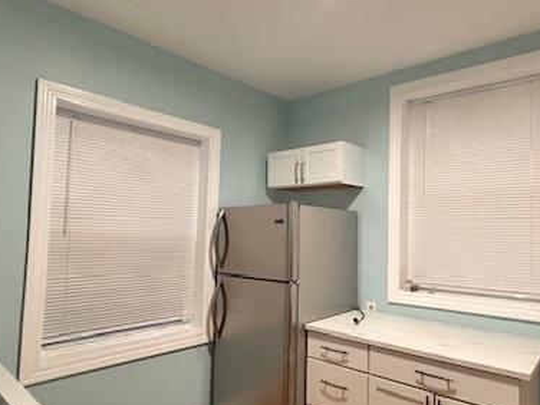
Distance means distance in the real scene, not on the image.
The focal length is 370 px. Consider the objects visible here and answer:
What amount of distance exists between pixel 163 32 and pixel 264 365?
2.13m

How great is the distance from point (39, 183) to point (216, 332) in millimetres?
1417

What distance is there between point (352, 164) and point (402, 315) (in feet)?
3.70

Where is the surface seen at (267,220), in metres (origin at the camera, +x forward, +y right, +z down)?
(2.38, 0.01, 0.12)

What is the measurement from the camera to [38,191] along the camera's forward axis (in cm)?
208

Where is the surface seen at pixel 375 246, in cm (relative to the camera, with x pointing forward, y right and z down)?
(261, 79, 32)

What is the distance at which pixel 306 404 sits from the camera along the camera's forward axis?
2210 mm

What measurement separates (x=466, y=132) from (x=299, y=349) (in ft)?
5.72

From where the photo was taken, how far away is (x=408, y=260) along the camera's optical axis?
8.23 ft

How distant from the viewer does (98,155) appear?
2.42 metres

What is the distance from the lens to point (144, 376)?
2.38m

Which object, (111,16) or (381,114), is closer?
(111,16)

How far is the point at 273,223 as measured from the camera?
2.33m

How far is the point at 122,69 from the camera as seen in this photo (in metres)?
2.42

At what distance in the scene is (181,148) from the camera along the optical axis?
109 inches

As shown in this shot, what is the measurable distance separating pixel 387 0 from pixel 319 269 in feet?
5.17

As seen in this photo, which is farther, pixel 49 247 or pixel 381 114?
pixel 381 114

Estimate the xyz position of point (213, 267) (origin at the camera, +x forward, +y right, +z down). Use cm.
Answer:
(274, -38, 48)

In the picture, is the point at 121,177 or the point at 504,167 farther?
the point at 121,177

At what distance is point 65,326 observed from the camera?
2.24m

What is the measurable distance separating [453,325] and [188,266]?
1842mm
